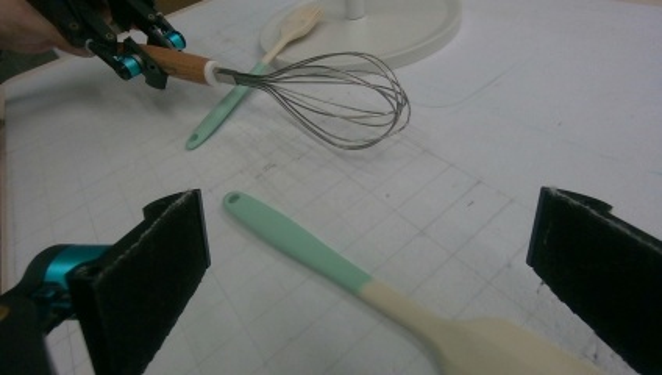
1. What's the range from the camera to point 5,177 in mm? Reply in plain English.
Roughly 281mm from the viewpoint.
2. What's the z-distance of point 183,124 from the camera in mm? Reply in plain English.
Close to 286mm.
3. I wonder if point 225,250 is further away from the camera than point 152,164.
No.
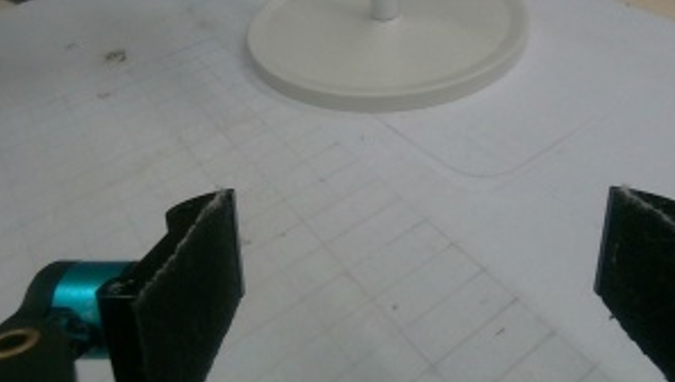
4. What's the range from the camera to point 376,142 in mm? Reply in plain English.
Roughly 286mm from the viewpoint.
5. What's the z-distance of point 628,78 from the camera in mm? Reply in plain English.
Close to 300mm.
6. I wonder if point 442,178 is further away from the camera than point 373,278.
Yes.
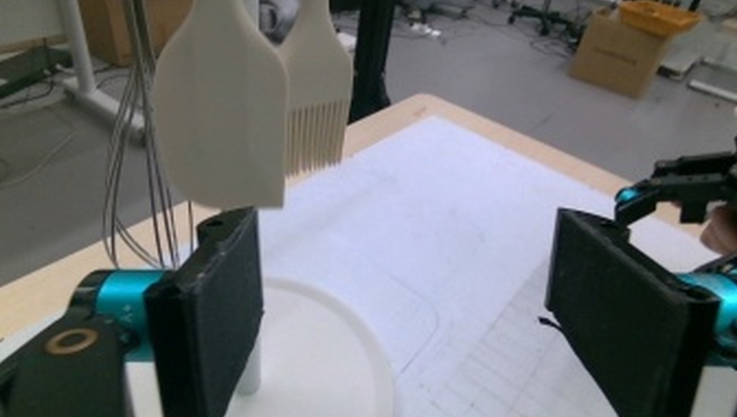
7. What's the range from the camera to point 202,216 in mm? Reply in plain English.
Roughly 483mm from the viewpoint.
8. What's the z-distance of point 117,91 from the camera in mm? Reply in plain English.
Close to 1978mm.
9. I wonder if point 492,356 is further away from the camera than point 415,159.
No.
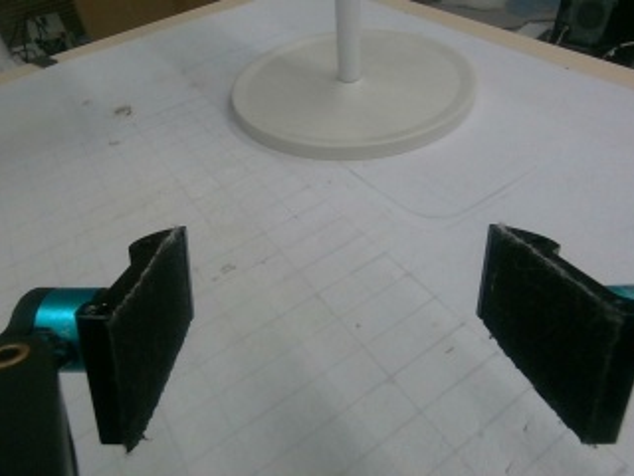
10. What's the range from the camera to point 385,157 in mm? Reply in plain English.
Roughly 312mm from the viewpoint.
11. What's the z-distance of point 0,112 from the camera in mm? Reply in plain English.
Close to 421mm.
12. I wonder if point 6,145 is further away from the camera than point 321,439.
Yes.
